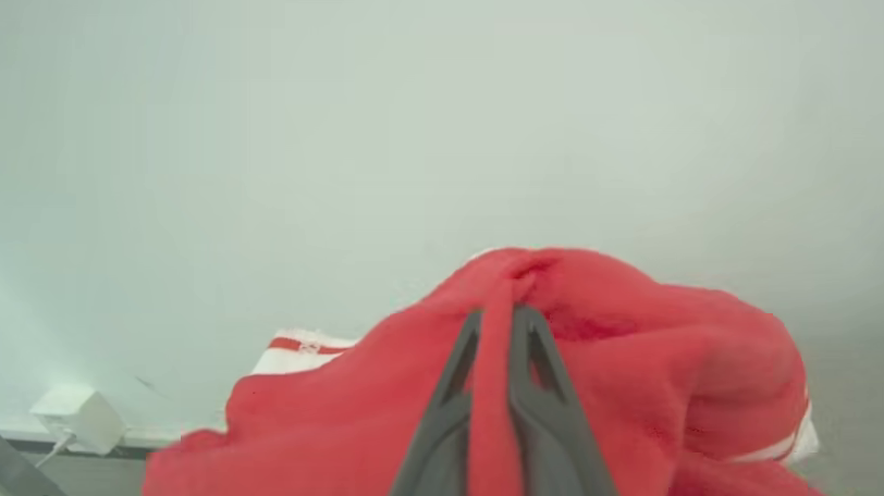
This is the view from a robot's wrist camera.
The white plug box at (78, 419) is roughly 12 cm across.
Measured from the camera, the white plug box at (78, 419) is 71 cm away.
